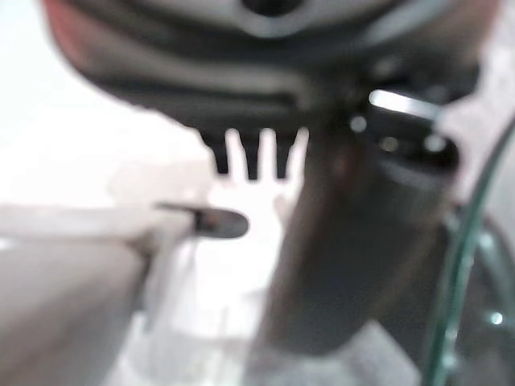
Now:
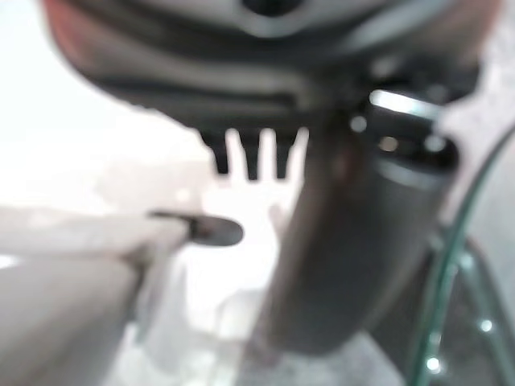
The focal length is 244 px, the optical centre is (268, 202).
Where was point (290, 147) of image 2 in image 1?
on the gripper
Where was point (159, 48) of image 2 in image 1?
on the gripper
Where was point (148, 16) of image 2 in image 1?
on the gripper
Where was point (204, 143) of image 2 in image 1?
on the gripper
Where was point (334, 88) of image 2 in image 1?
on the gripper
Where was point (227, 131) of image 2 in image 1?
on the gripper
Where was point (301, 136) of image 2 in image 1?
on the gripper
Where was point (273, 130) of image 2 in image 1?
on the gripper
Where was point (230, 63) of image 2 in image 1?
on the gripper
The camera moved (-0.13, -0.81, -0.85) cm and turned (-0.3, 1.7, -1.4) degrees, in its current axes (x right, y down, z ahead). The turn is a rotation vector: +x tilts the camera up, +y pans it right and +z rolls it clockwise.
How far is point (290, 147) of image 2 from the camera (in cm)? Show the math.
In image 1: it moves with the camera, so can't triangulate
Depth ≈ 10.5 cm
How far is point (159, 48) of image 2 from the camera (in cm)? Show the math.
In image 1: it moves with the camera, so can't triangulate
Depth ≈ 4.5 cm
